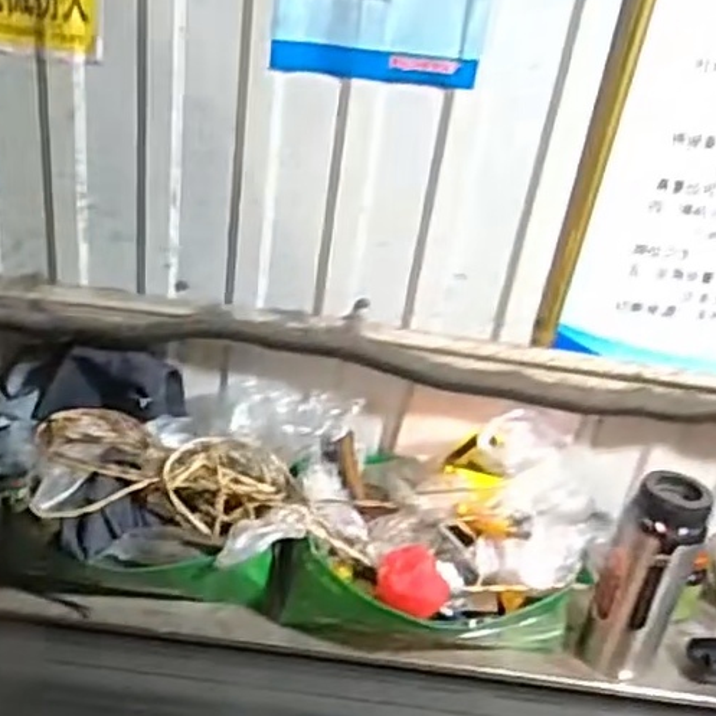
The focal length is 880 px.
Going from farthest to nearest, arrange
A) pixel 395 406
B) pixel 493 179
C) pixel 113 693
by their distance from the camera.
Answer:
pixel 395 406, pixel 493 179, pixel 113 693

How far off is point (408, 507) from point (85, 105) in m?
0.533

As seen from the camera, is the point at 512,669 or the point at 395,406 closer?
the point at 512,669

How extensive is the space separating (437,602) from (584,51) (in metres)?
0.550

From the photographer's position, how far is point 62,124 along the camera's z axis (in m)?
0.883

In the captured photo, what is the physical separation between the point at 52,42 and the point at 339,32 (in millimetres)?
274

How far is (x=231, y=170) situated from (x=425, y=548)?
0.448 metres

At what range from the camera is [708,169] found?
91.9cm

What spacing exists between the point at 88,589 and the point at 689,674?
67.4 cm

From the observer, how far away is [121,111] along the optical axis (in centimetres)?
87.5

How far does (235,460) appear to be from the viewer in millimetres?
1017

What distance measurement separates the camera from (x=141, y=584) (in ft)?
3.120

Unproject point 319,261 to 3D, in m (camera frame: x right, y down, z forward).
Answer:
(-0.044, -0.103, 0.966)

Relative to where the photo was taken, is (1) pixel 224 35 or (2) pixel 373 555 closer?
(1) pixel 224 35

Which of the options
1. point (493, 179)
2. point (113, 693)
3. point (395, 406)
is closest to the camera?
point (113, 693)

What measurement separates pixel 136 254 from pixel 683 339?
1.978ft

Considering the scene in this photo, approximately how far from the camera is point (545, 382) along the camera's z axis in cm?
102.3

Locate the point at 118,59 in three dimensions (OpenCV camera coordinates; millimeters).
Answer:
(-232, -287, 851)

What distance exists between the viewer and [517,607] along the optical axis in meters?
0.984

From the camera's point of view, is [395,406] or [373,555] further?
[395,406]

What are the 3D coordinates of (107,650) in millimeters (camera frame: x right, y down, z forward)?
(-261, 306, 879)

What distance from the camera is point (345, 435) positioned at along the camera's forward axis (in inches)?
41.18

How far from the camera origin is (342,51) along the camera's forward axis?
0.863m
